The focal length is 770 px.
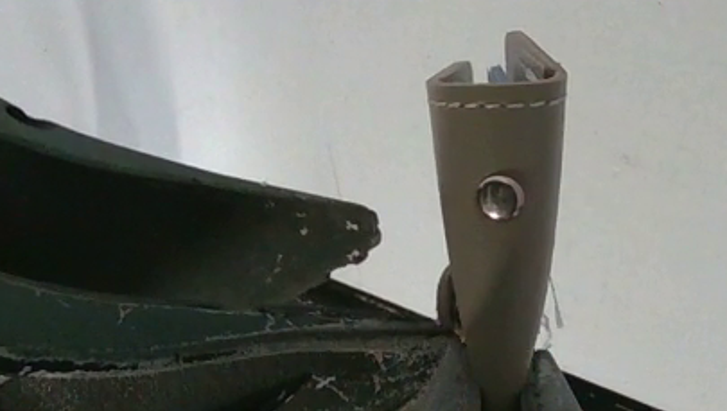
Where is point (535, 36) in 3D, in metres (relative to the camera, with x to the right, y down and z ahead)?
(0.069, -0.067, 0.308)

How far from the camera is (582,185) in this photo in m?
0.30

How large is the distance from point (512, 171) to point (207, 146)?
386 mm

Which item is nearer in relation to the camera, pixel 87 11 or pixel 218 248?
pixel 218 248

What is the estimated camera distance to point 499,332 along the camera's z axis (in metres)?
0.11

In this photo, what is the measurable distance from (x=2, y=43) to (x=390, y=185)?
0.37 m

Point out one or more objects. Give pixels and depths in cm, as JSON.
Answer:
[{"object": "round snap", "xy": [499, 196], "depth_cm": 10.9}, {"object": "holder", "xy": [499, 257], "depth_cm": 11.1}]

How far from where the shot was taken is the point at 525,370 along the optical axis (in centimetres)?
11.5

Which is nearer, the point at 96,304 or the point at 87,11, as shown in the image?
the point at 96,304

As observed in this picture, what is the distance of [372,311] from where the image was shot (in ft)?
1.33

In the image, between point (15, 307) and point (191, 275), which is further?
point (191, 275)

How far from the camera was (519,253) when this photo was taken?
11.0 centimetres

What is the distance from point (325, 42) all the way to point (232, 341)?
278mm

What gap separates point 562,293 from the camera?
323 mm

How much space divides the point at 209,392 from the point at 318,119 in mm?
283

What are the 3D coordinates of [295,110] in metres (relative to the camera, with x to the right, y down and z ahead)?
(-0.033, -0.048, 0.417)

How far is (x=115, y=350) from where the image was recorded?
0.12m

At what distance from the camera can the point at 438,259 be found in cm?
37.0
